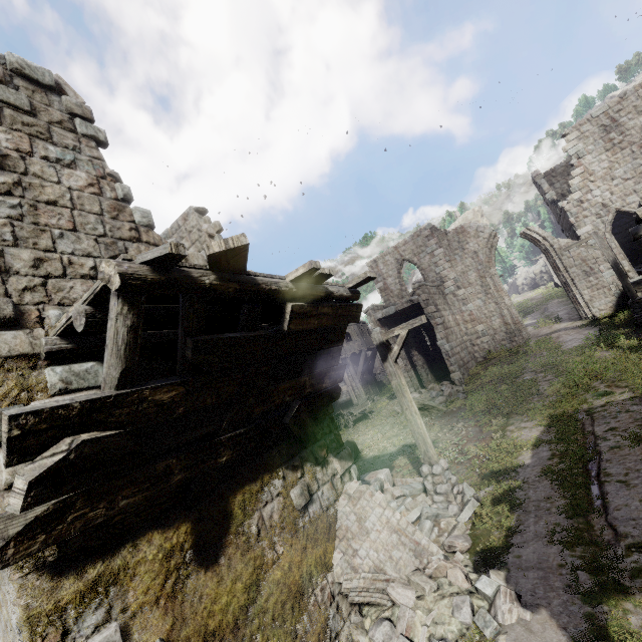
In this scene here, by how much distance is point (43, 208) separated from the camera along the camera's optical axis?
4652 mm

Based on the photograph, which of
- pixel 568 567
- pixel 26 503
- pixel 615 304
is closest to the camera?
pixel 26 503

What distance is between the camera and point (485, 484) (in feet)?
27.6

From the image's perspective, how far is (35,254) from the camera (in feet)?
14.2

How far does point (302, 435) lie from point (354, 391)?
990 inches

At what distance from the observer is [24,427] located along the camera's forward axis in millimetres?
2674

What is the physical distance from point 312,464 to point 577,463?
6149mm

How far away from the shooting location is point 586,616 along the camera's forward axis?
4254 millimetres

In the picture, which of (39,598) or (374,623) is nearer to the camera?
(39,598)

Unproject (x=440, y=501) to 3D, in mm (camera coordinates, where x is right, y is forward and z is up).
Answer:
(2871, 7688, -4312)

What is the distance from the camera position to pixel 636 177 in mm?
17844

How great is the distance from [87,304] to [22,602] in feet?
9.43

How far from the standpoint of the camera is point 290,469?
619 centimetres

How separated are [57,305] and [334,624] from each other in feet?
22.0

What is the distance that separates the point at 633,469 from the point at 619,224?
2373cm

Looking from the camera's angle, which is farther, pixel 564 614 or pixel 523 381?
pixel 523 381

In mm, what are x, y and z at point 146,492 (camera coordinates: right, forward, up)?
(-2068, 3814, -2032)

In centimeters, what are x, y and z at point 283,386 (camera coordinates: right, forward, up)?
(-67, 574, -118)

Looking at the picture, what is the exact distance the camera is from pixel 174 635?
12.3 ft

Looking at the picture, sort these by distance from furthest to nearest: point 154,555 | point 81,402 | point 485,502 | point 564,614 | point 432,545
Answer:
point 485,502
point 432,545
point 564,614
point 154,555
point 81,402

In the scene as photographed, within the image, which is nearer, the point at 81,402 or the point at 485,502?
the point at 81,402

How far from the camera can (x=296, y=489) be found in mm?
6004

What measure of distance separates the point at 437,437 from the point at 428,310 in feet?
28.2
